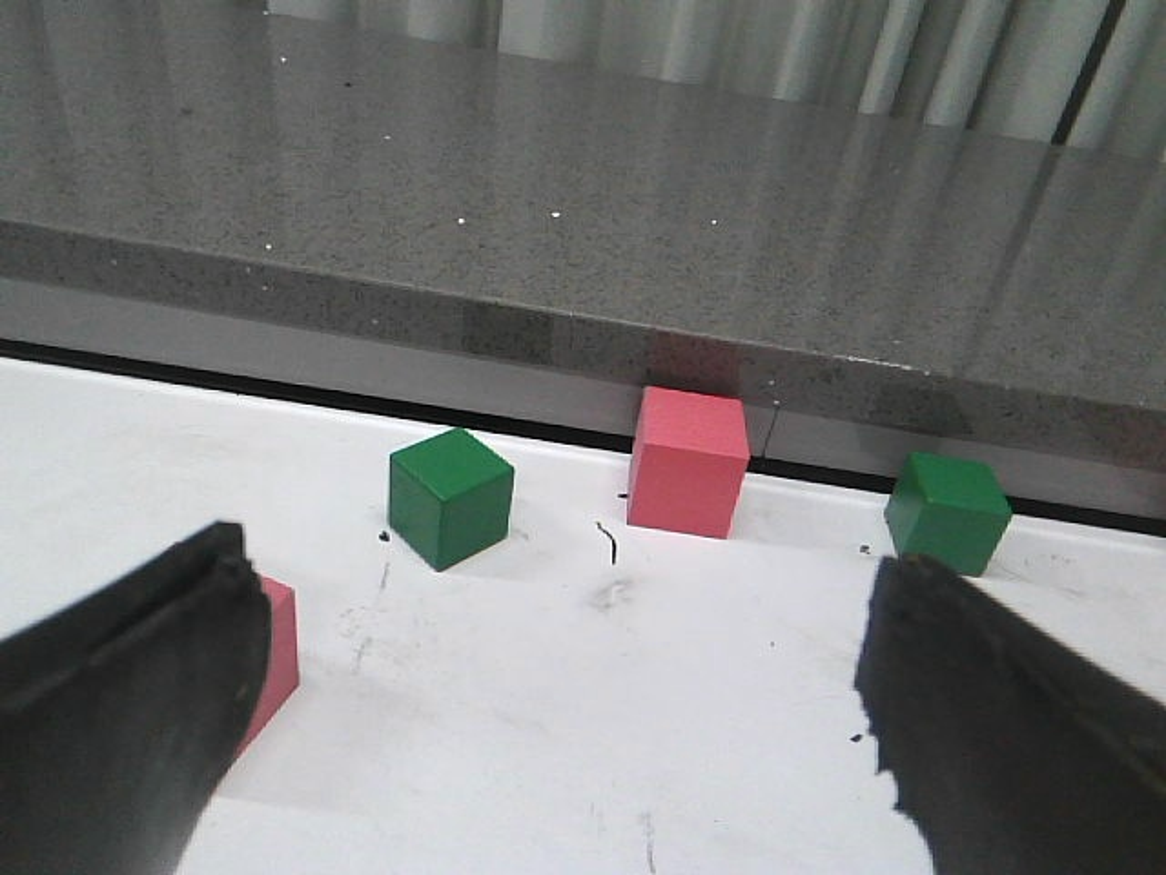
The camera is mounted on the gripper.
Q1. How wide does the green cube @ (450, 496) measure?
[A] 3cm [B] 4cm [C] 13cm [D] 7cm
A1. [D] 7cm

